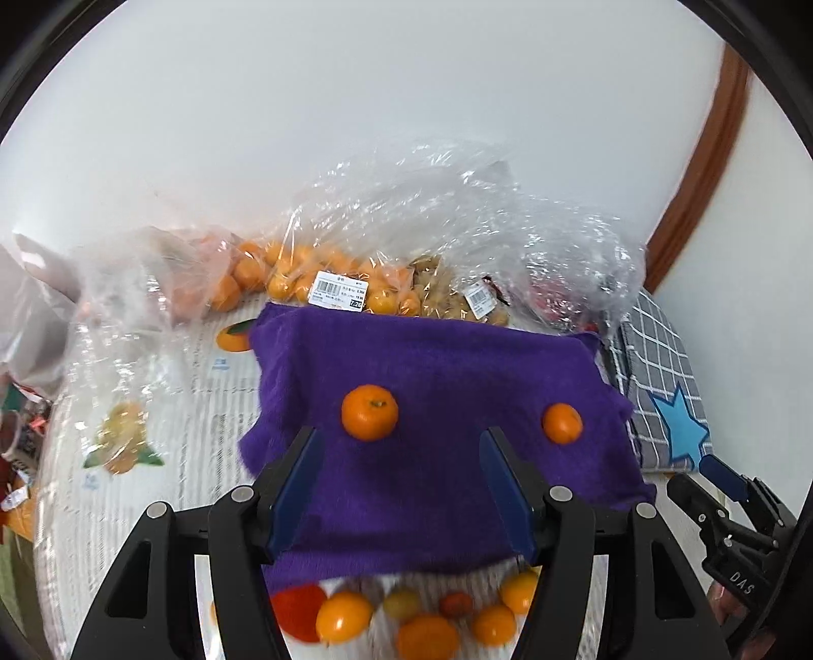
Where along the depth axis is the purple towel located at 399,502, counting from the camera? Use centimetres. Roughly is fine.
21cm.

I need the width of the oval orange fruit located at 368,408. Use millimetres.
41mm.

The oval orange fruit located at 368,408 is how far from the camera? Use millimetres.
219mm.

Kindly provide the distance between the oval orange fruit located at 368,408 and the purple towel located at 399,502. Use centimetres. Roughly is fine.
7cm.

